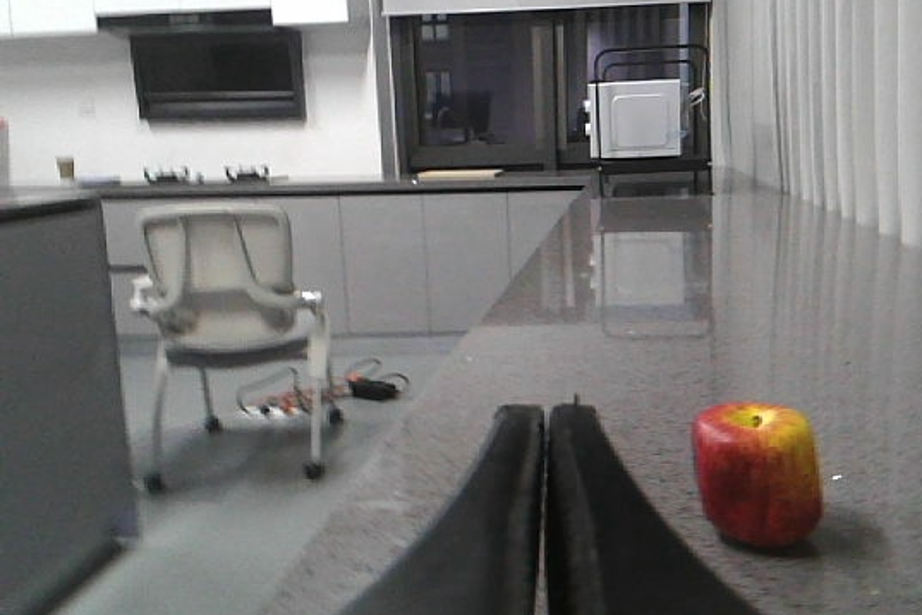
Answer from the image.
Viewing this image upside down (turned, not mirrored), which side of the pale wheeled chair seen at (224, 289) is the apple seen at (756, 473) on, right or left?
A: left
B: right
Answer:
A
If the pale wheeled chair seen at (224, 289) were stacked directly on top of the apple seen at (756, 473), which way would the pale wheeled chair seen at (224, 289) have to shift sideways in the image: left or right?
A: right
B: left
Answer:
A
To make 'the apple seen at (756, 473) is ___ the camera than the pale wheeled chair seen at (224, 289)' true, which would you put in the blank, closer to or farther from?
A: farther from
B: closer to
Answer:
B
